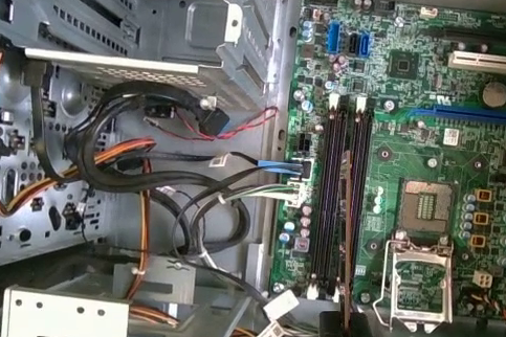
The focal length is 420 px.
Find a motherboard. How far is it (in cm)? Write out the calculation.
Location: (454, 115)
Endpoints: (431, 322), (465, 11)
Apparent size = √((465 − 431)² + (322 − 11)²) = 313 px
Actual size ≈ 24.4 cm
Depth = focal length × actual size ÷ apparent size = 420 × 24.4 ÷ 313 = 32.7 cm
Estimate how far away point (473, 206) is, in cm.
32.4
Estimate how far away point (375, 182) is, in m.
0.332
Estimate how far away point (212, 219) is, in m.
0.349
